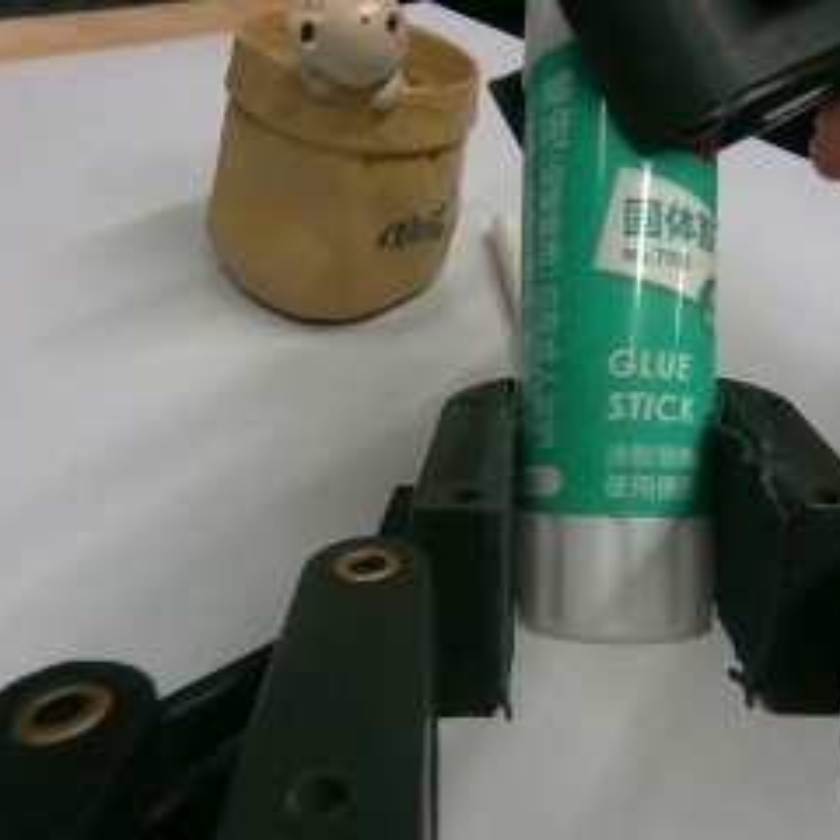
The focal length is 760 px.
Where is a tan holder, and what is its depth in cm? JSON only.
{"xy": [334, 197], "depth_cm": 22.2}
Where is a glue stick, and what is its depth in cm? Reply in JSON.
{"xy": [614, 530], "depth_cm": 8.3}
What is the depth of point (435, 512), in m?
0.070
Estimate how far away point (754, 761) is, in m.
0.170
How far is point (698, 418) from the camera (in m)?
0.083
